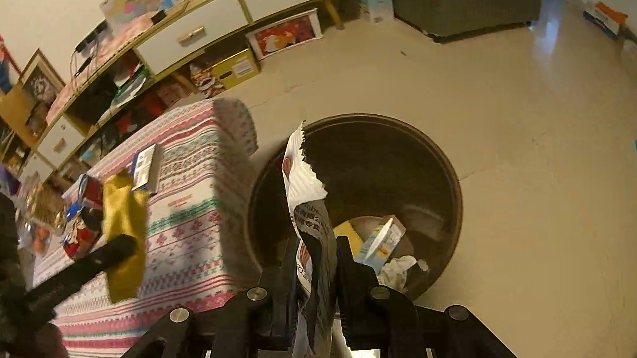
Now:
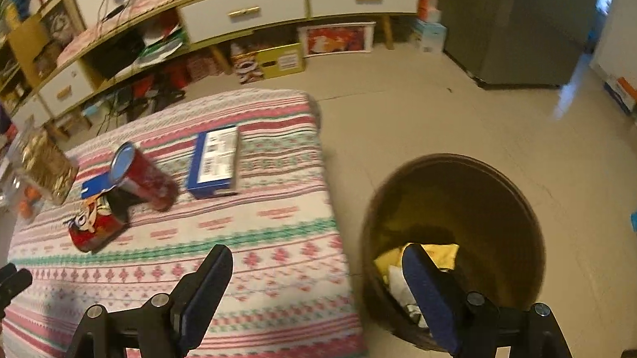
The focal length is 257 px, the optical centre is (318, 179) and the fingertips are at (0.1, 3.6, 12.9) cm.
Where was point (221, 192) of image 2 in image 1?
[146, 195]
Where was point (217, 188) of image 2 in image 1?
[141, 192]
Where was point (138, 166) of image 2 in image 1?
[92, 188]
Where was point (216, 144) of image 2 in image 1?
[142, 160]
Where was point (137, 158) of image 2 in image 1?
[90, 183]
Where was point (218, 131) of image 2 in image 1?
[145, 149]
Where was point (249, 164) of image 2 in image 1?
[165, 170]
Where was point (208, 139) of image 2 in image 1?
[139, 157]
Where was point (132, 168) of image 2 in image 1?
[87, 190]
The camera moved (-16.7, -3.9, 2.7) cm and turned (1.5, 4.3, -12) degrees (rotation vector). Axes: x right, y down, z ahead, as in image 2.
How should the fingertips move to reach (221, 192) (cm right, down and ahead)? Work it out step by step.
In image 1: (146, 195)
Lens distortion: too large to triangulate
Depth ≈ 26.4 cm
Right of the camera ≈ -10.5 cm
Down from the camera ≈ 1.4 cm
From the fingertips = (right, down, depth) - fingertips = (-10.5, 1.4, 26.4) - (0.1, 3.6, 12.9) = (-10.6, -2.2, 13.5) cm
Between the fingers? no
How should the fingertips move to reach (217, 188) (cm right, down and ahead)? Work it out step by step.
In image 1: (141, 192)
Lens distortion: too large to triangulate
Depth ≈ 25.7 cm
Right of the camera ≈ -10.7 cm
Down from the camera ≈ 0.9 cm
From the fingertips = (right, down, depth) - fingertips = (-10.7, 0.9, 25.7) - (0.1, 3.6, 12.9) = (-10.8, -2.7, 12.8) cm
Between the fingers? no
